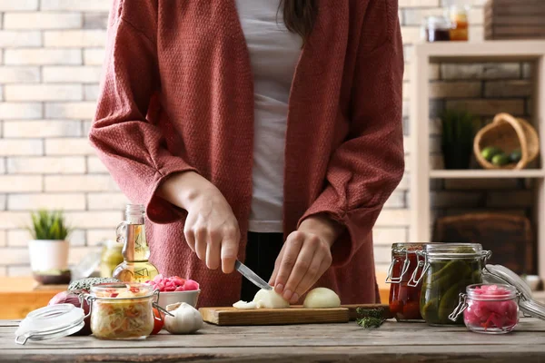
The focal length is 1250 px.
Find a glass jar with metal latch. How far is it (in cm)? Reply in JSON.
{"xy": [103, 312], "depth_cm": 190.2}
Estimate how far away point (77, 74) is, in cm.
450.9
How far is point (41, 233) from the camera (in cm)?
415.7
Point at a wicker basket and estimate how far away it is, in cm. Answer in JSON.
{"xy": [508, 141], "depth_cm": 436.4}
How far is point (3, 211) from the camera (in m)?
4.491
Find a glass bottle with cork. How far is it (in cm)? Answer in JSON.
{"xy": [134, 248], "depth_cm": 217.5}
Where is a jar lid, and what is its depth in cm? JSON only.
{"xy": [50, 323], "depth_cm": 187.7}
